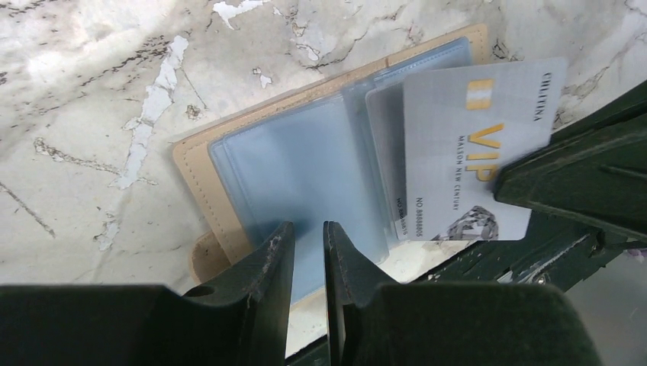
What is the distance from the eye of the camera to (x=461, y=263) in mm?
236

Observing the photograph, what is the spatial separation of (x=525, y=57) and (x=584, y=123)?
88 millimetres

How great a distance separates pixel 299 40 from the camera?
13.4cm

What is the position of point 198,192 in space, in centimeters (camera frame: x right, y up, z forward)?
(-5.2, -0.2, 13.4)

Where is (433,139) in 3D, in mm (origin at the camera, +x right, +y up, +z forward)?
(43, 19, 133)

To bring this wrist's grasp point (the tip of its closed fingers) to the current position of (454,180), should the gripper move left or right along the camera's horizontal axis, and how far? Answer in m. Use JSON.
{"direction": "right", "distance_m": 0.062}

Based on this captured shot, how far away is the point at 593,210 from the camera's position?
0.422ft

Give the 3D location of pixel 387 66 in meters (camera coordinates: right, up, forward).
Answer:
(0.028, 0.057, 0.155)

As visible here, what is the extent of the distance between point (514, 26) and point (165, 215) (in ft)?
0.667

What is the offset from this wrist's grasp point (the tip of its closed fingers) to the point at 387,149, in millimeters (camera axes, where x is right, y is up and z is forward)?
(37, 37, 14)

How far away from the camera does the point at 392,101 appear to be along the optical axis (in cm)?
15.6

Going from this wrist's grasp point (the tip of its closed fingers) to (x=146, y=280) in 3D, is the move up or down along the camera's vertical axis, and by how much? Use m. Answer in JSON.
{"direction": "down", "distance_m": 0.021}

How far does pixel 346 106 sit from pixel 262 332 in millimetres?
110

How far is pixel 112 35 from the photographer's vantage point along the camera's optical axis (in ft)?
0.352

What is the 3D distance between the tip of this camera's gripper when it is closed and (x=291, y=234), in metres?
0.025

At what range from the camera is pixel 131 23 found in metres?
0.108

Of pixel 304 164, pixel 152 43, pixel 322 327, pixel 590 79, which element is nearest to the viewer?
pixel 152 43

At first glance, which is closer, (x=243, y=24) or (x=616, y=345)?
(x=243, y=24)

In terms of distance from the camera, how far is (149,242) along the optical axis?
13.5 cm

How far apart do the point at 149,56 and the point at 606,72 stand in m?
0.291

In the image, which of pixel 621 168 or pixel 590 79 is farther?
pixel 590 79

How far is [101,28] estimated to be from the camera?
10.5 centimetres

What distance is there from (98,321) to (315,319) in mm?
173

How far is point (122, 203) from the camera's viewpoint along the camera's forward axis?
12.5cm

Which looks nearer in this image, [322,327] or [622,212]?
[622,212]

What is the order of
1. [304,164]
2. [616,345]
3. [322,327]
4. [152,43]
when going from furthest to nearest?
[616,345] > [322,327] > [304,164] > [152,43]

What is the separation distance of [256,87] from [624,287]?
0.481 metres
